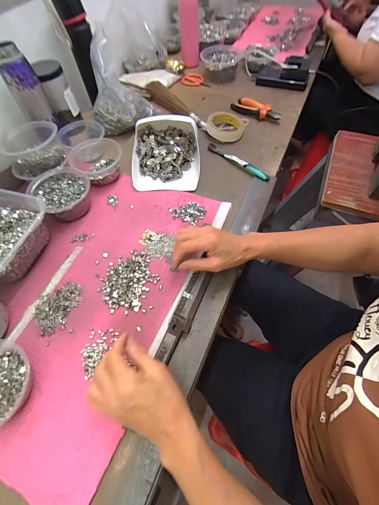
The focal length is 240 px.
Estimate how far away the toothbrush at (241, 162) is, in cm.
57.1
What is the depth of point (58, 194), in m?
0.471
